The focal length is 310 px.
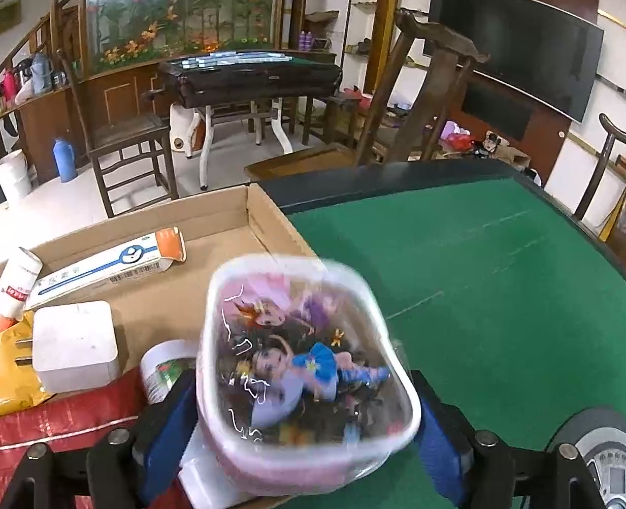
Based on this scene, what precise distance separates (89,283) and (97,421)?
104 millimetres

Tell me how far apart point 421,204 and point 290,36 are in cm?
322.1

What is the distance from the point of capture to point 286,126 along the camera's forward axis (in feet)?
8.62

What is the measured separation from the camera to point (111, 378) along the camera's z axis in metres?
0.12

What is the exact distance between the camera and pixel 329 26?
2632 mm

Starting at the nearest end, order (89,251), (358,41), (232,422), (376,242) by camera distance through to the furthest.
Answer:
(232,422) → (89,251) → (376,242) → (358,41)

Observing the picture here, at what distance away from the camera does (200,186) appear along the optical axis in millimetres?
1792

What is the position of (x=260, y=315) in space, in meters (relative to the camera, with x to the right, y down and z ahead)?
(-0.019, 0.022, 0.111)

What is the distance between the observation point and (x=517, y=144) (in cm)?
169.9

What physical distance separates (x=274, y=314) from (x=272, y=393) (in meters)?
0.03

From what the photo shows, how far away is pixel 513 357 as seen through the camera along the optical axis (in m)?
0.19

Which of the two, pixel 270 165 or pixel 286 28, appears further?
pixel 286 28

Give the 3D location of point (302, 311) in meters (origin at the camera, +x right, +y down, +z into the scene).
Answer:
(-0.004, 0.021, 0.114)

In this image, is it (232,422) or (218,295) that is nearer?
(232,422)

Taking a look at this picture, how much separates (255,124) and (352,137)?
2.914 feet

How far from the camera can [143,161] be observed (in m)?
1.91

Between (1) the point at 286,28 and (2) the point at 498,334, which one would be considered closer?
(2) the point at 498,334

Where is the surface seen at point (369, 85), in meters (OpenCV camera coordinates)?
(0.516, -1.548, 2.506)

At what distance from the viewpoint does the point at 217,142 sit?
2.37 meters

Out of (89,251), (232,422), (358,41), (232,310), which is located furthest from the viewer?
(358,41)

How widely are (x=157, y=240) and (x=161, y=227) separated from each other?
0.063 ft

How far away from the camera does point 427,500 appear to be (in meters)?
0.11

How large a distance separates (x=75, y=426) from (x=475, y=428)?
215mm
